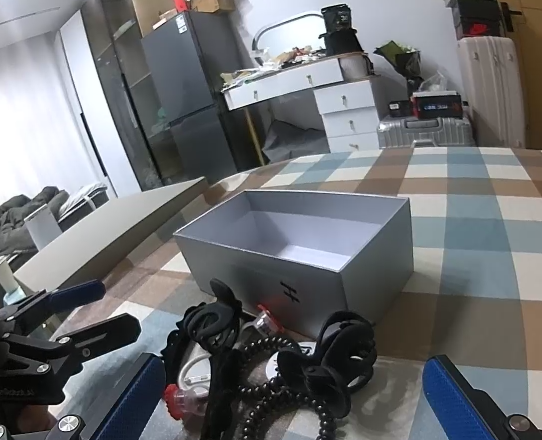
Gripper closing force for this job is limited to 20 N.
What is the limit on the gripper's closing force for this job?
The closing force is limited to 20 N.
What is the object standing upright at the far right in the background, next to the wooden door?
A light-coloured suitcase
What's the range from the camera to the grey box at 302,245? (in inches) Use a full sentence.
The camera sees the grey box at 302,245 at a depth of 12.1 inches.
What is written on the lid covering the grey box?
The grey box has no lid on it; it is open at the top.
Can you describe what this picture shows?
A gripper's blue-padded fingers are near a pile of mostly black bands and beaded loops in front of an open grey box on a checked surface, with a room full of furniture behind.
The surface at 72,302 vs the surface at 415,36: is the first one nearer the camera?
Yes
